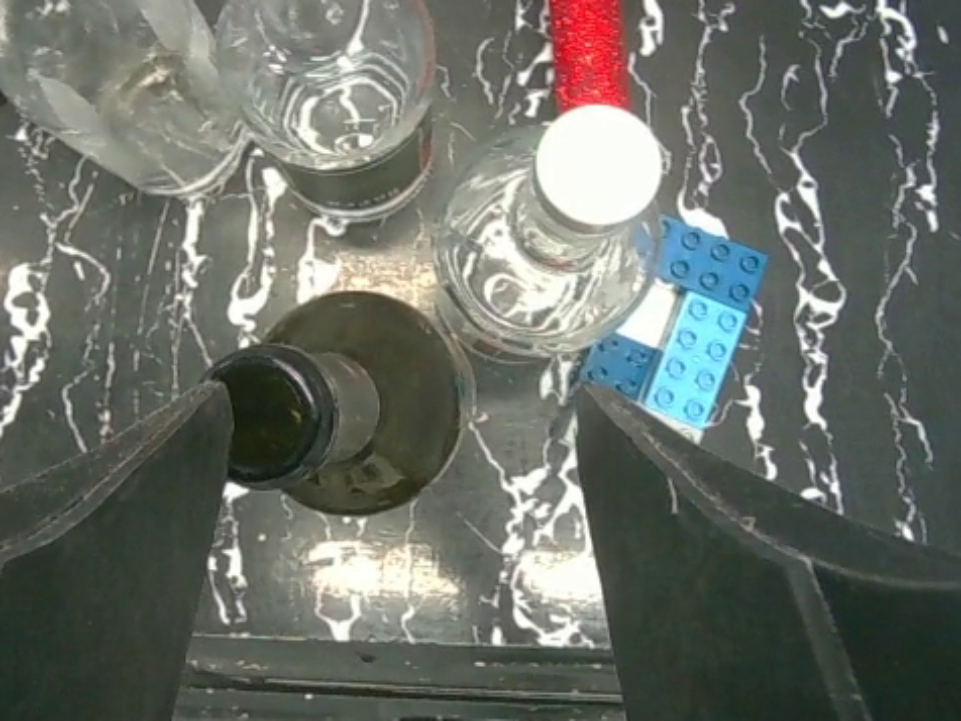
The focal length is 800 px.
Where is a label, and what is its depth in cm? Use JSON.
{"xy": [374, 184], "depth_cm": 38.0}
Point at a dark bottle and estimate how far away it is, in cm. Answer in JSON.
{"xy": [315, 437], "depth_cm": 16.4}
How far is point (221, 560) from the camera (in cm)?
43.5
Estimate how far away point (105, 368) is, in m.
0.449
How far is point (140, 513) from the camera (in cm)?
10.1
